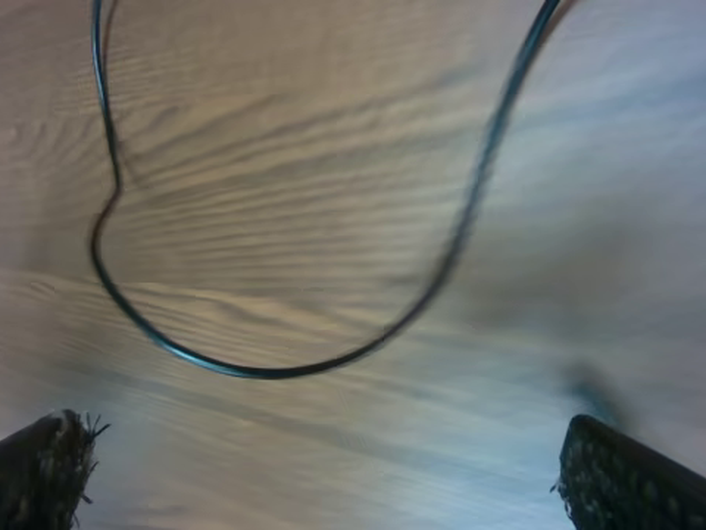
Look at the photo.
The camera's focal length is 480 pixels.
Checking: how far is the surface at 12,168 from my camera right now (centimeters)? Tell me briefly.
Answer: The depth of the surface at 12,168 is 38.8 centimetres.
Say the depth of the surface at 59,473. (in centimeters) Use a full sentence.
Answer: From the look of it, the surface at 59,473 is 8.3 centimetres from the camera.
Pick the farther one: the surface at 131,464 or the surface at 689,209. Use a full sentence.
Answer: Given the surface at 131,464 and the surface at 689,209, the farther one from the lens is the surface at 131,464.
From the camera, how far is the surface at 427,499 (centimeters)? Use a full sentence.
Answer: From the lens, the surface at 427,499 is about 25.8 centimetres away.
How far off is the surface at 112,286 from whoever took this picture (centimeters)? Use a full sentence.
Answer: In camera coordinates, the surface at 112,286 has a depth of 34.9 centimetres.
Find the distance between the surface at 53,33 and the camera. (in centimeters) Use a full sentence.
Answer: From the look of it, the surface at 53,33 is 34.5 centimetres from the camera.
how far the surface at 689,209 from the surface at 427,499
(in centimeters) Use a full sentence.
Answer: The vector from the surface at 689,209 to the surface at 427,499 has a length of 18.6 centimetres.
